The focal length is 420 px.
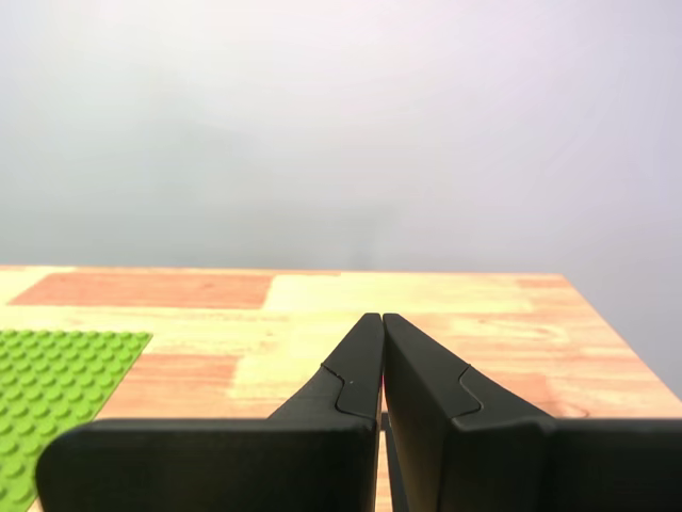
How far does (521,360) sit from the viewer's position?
38.0 cm

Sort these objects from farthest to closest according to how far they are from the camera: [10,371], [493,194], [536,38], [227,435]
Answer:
[493,194], [536,38], [10,371], [227,435]

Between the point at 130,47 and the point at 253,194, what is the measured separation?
41.0 cm

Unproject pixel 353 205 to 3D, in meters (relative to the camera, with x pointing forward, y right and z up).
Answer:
(1.045, 0.013, 0.125)

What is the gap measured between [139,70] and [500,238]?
0.938m

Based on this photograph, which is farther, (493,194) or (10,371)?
(493,194)

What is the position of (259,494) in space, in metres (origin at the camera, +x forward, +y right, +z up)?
(0.036, -0.008, -0.021)

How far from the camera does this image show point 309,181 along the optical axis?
1025mm

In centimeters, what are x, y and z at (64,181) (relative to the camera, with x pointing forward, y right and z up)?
(104.1, -70.9, 18.5)

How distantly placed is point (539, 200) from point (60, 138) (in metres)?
1.165

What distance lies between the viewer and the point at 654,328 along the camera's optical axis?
3.755ft

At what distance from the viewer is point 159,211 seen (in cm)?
106.8

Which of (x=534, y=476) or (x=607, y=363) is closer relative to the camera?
(x=534, y=476)

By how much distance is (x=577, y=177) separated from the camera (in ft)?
3.261

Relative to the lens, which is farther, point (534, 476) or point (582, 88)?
point (582, 88)

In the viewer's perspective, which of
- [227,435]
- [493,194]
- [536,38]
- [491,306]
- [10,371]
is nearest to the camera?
[227,435]

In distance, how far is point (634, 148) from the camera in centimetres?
96.1

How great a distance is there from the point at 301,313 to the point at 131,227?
83.3 cm

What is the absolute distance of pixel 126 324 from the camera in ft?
1.396

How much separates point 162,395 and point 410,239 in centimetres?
81.5

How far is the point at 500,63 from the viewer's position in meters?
0.904

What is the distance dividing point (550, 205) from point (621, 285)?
0.310m

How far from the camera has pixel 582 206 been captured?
102.0cm
